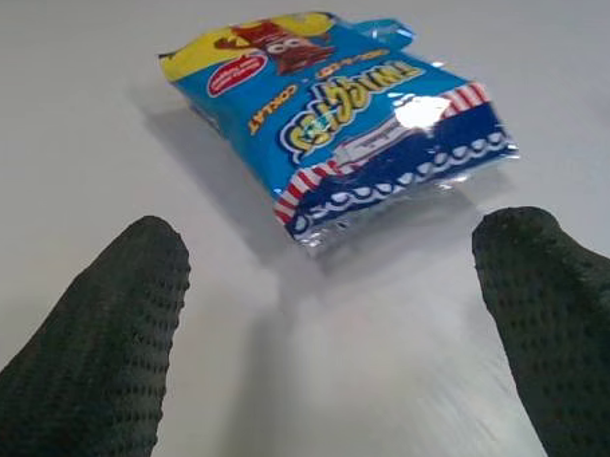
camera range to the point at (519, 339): 0.09m.
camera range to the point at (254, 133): 0.21m.
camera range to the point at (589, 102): 0.28m.
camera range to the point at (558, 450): 0.08m.
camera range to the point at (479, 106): 0.21m.
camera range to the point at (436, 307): 0.18m.
